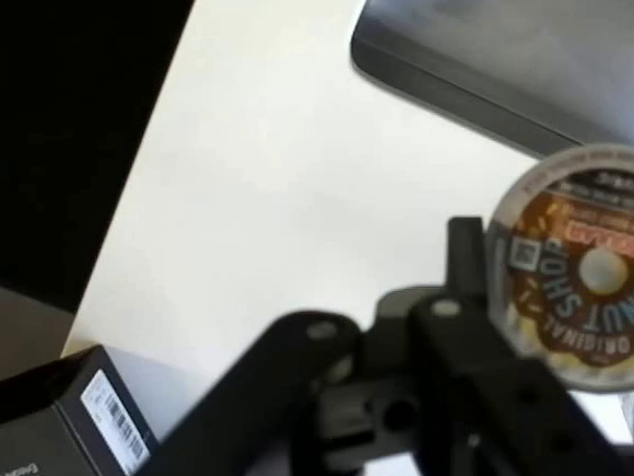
Give the pixel coordinates of the pale grey counter.
(238, 174)

